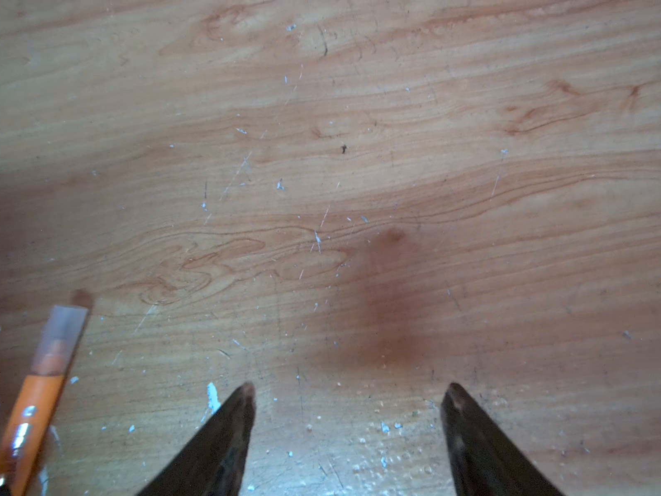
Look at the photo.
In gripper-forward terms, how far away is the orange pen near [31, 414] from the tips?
Approx. 3.5 centimeters.
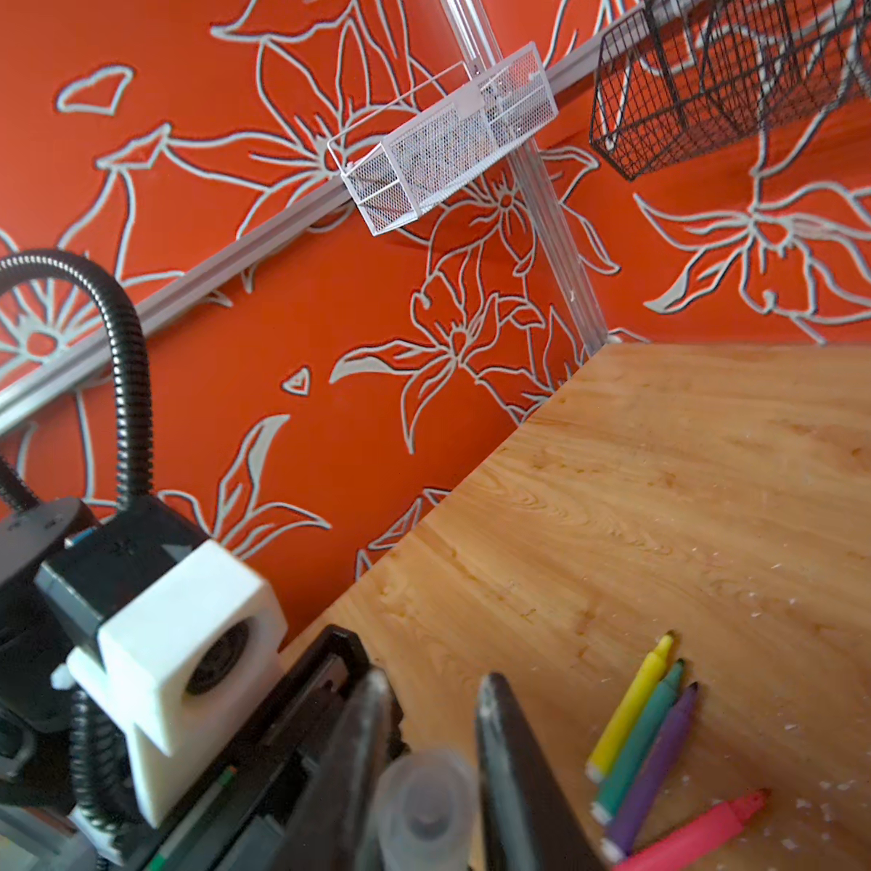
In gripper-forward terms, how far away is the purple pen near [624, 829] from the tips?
Approx. 10.4 centimeters.
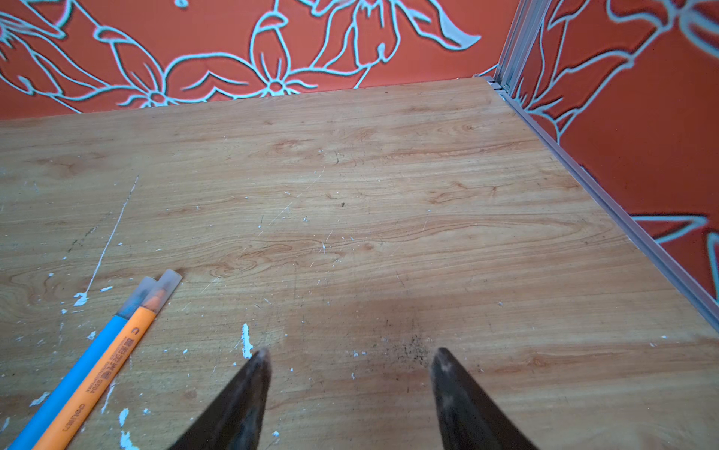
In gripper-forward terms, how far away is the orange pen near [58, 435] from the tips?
Approx. 3.1 centimeters.
